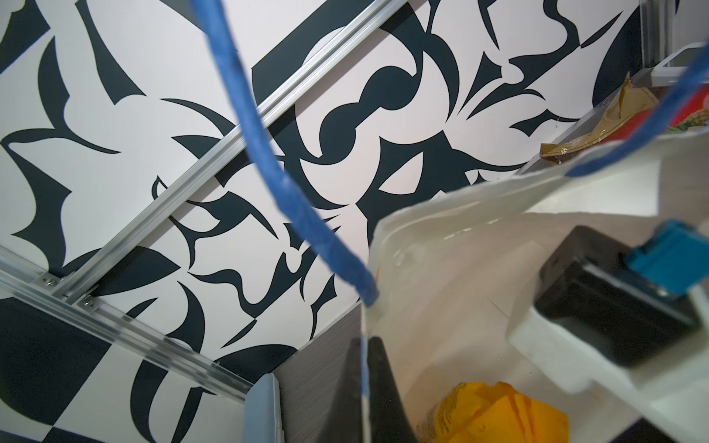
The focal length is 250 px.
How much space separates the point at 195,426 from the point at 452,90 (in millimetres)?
770

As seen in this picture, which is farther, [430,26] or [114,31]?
[430,26]

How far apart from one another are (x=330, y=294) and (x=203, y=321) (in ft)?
0.848

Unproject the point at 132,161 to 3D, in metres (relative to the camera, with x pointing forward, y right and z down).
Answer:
(0.374, -0.347, -0.075)

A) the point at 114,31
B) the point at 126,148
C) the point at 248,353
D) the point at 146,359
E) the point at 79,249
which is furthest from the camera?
the point at 248,353

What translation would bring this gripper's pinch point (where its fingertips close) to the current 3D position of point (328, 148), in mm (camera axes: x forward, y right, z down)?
(356, -60, -161)

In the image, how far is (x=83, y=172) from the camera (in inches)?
14.26

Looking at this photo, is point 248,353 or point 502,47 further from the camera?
point 248,353

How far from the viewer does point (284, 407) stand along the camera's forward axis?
494 mm

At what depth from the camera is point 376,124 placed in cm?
45.9

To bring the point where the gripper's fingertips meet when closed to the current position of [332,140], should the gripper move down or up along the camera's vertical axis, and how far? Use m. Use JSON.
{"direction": "up", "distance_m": 0.174}

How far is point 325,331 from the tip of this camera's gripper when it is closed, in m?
0.517

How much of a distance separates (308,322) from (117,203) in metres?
0.406

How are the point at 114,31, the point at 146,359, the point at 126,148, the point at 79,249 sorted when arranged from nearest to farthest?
the point at 114,31 → the point at 126,148 → the point at 79,249 → the point at 146,359

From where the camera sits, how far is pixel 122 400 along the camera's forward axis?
398 mm

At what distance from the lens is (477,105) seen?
0.496 meters

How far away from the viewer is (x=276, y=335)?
56.1cm

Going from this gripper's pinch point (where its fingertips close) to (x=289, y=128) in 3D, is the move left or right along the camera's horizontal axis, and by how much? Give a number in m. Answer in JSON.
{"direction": "left", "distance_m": 0.123}

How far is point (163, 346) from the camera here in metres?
0.472

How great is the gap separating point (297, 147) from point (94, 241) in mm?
352

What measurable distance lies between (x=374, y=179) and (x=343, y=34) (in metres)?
0.233

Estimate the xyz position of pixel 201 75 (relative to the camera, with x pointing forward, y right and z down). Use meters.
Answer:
(0.362, -0.235, -0.190)

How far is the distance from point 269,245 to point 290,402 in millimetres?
298

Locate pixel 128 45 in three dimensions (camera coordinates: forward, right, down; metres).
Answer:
(0.330, -0.313, -0.210)

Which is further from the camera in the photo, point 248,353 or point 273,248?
point 248,353

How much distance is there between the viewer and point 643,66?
0.558 metres

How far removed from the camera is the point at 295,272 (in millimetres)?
520
